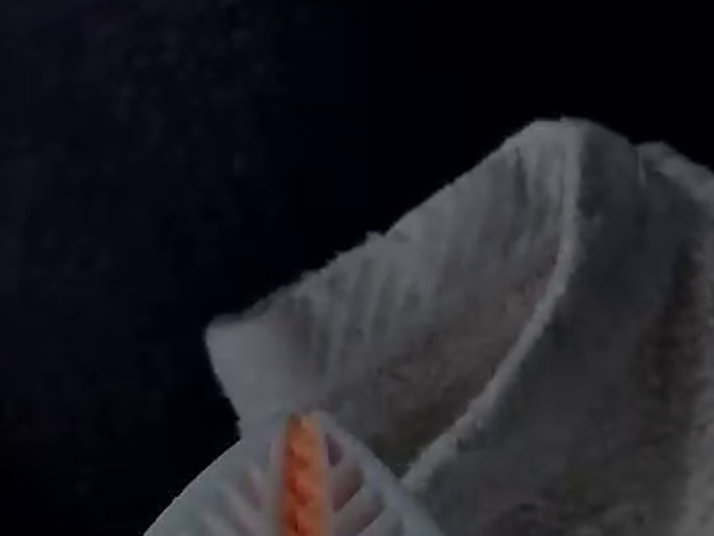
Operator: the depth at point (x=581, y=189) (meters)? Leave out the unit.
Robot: 0.155
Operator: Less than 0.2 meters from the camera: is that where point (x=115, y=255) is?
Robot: nope
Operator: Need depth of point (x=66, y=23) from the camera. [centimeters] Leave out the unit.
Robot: 35.4
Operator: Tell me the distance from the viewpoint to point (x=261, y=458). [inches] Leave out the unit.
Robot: 4.9
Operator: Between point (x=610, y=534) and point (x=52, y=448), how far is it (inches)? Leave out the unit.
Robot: 6.5
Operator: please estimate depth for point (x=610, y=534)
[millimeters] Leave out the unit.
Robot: 164
